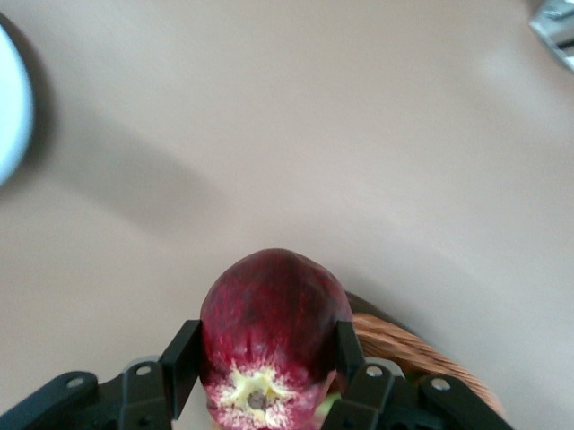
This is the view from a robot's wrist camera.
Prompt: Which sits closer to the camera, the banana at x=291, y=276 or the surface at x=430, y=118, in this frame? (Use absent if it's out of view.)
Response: absent

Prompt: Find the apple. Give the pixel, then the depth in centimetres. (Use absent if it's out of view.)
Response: x=269, y=313, 13.5 cm

